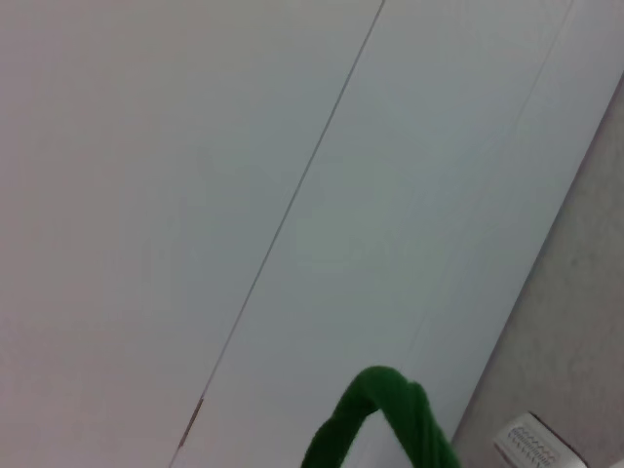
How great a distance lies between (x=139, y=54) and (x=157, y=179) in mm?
79

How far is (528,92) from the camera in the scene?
2.596ft

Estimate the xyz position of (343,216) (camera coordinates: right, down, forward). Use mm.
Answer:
(36, -19, 561)

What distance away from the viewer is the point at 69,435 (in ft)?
1.335

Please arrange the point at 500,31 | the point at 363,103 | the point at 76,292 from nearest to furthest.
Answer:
1. the point at 76,292
2. the point at 363,103
3. the point at 500,31

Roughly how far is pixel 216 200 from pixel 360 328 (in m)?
0.291

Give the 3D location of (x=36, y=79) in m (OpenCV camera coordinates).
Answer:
(-0.138, -0.081, 0.307)

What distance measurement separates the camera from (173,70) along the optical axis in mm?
365

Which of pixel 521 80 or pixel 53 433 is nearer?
pixel 53 433

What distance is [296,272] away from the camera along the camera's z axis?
0.533 metres

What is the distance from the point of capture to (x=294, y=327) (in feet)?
1.834

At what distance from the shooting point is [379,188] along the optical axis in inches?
23.33

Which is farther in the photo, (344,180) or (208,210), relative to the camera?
(344,180)

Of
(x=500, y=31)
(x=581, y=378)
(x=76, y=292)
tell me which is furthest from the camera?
(x=581, y=378)

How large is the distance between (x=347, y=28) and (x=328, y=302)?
25.9cm

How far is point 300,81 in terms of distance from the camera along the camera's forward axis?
454 millimetres

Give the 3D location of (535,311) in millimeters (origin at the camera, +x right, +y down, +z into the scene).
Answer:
(413, 135, 1074)

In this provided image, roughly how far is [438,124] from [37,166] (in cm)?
43.3

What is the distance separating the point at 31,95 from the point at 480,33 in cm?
48.6

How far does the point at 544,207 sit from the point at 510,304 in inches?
7.20

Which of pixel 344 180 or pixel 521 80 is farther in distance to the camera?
pixel 521 80

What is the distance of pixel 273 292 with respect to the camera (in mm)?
516

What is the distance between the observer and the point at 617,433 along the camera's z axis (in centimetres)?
95.4
